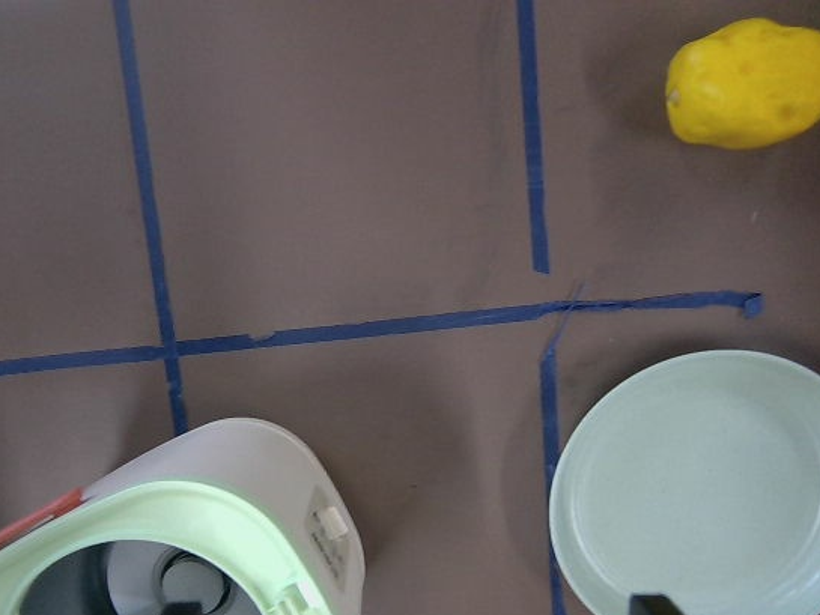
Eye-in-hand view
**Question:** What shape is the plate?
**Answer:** The plate is round.

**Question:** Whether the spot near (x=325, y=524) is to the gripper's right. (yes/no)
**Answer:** No.

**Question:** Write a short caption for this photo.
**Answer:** Tabletop with plate, appliance and yellow object

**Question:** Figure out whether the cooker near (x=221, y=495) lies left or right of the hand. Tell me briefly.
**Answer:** Left for the cooker near (x=221, y=495).

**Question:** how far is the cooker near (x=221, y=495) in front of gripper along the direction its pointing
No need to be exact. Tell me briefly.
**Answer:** Close to 14 cm.

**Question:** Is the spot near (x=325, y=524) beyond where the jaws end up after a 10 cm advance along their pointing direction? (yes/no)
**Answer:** Yes.

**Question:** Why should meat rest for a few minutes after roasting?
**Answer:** Resting helps the meat keep more of its juices when it is cut.

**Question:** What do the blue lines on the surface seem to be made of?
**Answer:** They seem to be made of strips of tape.

